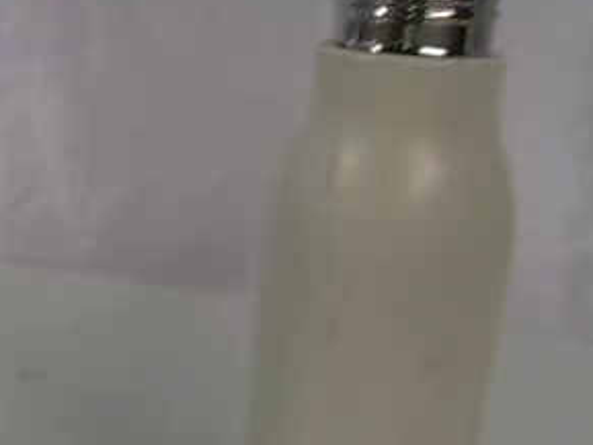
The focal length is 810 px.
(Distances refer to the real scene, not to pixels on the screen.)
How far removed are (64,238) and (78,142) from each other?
8.5 centimetres

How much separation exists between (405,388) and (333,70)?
8.1cm

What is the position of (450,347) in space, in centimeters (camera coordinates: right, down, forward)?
(3.7, 3.1, 20.5)

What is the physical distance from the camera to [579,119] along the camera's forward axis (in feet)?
1.909

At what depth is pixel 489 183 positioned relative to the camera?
0.202 metres

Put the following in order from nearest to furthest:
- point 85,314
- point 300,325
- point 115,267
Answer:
point 300,325, point 85,314, point 115,267

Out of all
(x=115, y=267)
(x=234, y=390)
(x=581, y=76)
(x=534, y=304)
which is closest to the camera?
(x=234, y=390)

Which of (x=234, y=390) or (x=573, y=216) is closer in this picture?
(x=234, y=390)

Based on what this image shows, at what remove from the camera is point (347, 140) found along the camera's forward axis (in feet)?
0.650

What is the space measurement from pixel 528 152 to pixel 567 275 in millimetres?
95

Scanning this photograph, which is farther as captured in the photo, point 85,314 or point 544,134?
point 544,134

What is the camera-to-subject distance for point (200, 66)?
0.609 m

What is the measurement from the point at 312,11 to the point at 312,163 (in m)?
0.408

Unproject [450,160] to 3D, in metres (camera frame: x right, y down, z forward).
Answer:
(0.035, -0.014, 0.195)

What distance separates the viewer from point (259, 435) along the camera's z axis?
0.750 feet

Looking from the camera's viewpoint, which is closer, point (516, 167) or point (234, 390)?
point (234, 390)

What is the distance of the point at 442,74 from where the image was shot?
19.3 cm

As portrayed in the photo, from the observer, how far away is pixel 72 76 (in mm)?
627

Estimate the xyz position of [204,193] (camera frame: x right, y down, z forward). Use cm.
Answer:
(-7.4, -2.2, 63.4)

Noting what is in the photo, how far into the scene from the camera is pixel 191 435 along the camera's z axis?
1.308ft

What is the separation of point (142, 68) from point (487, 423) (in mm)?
359

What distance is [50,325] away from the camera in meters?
0.510

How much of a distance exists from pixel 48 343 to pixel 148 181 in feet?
0.632
